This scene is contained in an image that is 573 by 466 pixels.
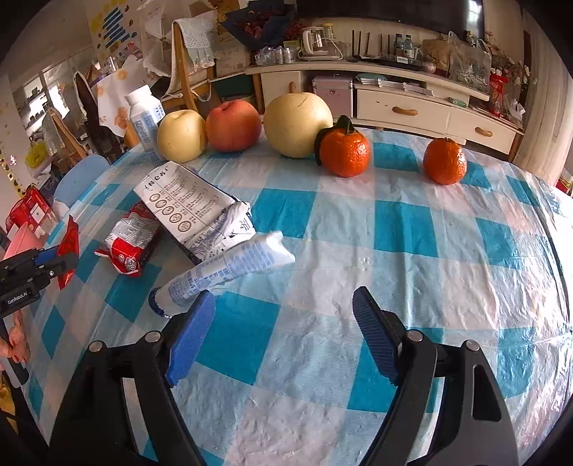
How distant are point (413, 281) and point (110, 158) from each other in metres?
2.027

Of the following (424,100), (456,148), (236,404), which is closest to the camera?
(236,404)

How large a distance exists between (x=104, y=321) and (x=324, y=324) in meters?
0.195

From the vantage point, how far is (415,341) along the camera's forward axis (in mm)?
64

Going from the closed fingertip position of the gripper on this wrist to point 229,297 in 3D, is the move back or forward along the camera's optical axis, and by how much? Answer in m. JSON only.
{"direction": "forward", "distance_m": 0.020}

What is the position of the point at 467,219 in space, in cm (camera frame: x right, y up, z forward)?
(17.9, 1.4, 15.7)

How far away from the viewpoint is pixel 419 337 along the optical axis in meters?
0.066

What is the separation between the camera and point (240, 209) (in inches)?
6.28

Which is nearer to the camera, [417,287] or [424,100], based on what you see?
[417,287]

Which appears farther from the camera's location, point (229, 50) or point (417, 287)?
point (229, 50)

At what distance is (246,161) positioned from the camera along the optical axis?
0.864 ft

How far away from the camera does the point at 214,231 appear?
151 millimetres

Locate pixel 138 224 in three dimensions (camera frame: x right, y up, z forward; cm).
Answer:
(-15.0, 1.0, 19.3)

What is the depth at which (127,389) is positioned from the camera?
102 mm

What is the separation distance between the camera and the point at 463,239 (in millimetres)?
145

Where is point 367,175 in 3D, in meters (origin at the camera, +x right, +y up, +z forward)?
(0.088, 0.061, 0.214)

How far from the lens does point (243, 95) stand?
1.238m

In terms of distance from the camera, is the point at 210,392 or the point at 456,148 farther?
the point at 456,148

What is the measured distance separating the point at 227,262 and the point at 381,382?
116 mm

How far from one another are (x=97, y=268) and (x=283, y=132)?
0.865ft

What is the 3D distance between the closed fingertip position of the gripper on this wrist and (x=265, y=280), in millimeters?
29

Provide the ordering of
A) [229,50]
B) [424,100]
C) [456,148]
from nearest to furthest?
1. [456,148]
2. [424,100]
3. [229,50]

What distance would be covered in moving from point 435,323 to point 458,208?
126mm

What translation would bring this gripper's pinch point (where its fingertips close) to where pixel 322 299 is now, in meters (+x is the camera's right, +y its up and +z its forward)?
(0.025, -0.006, 0.010)

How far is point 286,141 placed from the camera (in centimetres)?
22.6

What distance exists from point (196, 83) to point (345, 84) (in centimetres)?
94.5

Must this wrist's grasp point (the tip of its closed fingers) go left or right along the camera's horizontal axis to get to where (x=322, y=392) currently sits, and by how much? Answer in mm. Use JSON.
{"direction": "right", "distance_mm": 21}
